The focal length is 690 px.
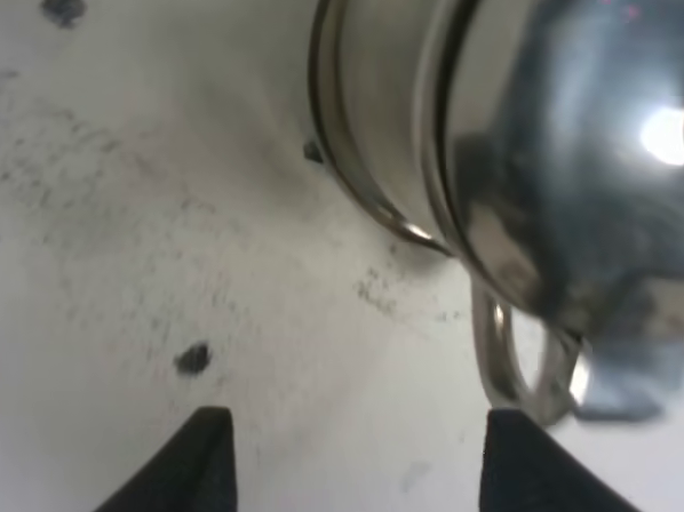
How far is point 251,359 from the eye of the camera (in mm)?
197

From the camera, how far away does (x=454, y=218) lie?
9.5 centimetres

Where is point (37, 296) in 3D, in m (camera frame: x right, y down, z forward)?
(-0.080, 0.011, 0.184)

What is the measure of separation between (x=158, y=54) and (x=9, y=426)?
0.369ft

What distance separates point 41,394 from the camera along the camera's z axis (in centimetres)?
19.4

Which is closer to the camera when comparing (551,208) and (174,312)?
(551,208)

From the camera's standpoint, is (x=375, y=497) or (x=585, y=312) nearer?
(x=585, y=312)

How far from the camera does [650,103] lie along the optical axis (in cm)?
8.3

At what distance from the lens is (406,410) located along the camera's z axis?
0.208m

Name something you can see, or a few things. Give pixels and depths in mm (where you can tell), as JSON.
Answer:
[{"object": "loop handle", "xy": [517, 369]}, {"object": "teapot", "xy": [566, 159], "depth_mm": 85}]

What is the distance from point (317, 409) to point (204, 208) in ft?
0.226

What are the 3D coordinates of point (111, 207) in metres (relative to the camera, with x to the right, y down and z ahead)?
(-0.059, -0.012, 0.178)

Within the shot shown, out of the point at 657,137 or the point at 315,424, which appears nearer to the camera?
the point at 657,137

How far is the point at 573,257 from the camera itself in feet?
0.301

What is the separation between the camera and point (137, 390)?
0.197 m

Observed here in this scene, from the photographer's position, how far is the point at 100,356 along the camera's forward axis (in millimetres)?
192

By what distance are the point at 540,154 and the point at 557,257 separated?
0.049ft

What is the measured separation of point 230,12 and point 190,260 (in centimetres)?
6.3
